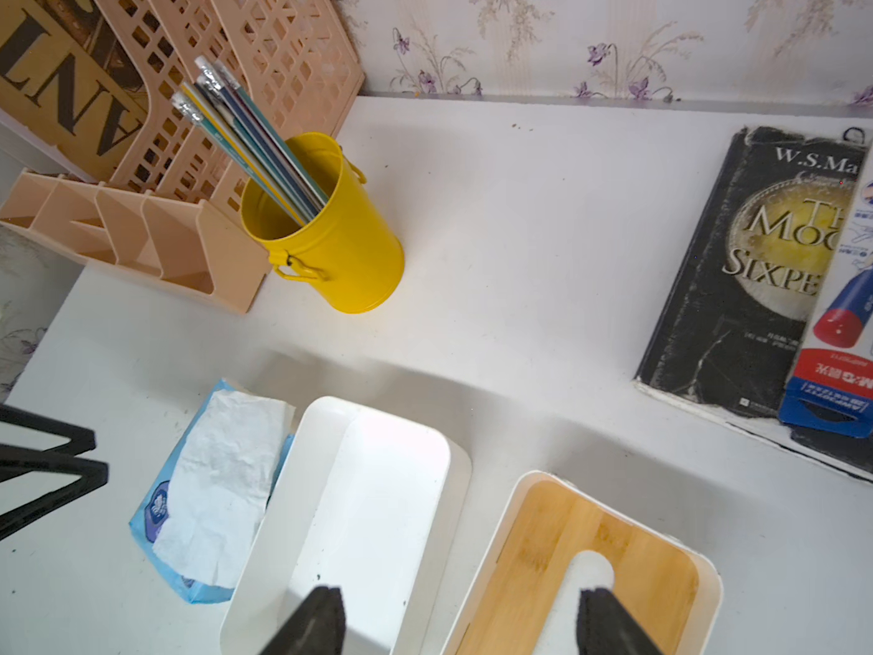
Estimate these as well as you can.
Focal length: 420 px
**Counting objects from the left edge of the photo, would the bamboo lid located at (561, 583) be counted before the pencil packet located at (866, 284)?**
yes

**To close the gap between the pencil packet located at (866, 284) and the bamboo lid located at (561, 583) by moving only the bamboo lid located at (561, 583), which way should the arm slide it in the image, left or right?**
right

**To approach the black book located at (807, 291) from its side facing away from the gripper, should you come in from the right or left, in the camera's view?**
right

